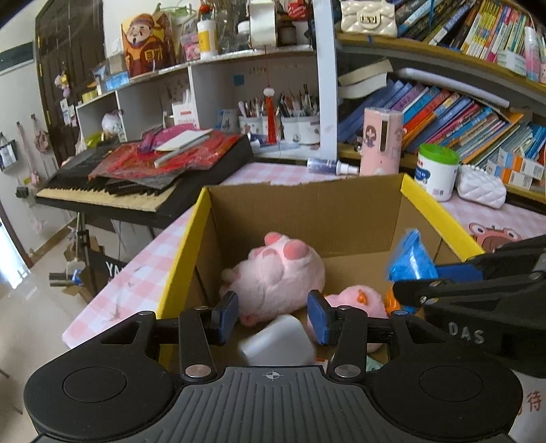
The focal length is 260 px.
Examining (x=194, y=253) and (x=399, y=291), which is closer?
(x=399, y=291)

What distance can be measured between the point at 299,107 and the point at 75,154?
1.846 meters

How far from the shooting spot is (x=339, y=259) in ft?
1.095

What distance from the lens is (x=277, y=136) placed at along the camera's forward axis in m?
0.775

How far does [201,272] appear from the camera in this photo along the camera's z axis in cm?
22.2

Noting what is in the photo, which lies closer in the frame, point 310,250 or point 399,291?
point 399,291

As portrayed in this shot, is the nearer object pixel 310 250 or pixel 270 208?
pixel 310 250

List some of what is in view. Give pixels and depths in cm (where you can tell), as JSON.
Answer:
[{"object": "blue plastic packet", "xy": [411, 258], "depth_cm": 16.4}, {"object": "keyboard", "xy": [120, 199], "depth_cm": 52.9}, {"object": "open cardboard box", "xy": [307, 211], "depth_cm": 29.4}, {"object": "smaller pink plush", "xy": [355, 300]}, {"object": "large pink plush", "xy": [273, 273], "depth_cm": 23.1}]

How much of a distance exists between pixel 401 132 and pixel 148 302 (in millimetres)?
524

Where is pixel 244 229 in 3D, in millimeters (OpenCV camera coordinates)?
(-35, -6, 302)

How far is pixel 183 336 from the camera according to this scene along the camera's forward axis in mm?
77

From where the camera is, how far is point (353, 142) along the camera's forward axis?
1.976 ft

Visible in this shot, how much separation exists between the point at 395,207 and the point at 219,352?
265 millimetres

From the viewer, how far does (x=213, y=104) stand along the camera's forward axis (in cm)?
75.9

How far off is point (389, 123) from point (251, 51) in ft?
1.329

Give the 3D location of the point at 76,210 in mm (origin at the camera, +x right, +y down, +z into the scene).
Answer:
(-610, -78, 611)

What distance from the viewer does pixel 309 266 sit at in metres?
0.229

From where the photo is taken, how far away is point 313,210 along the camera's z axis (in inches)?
11.58
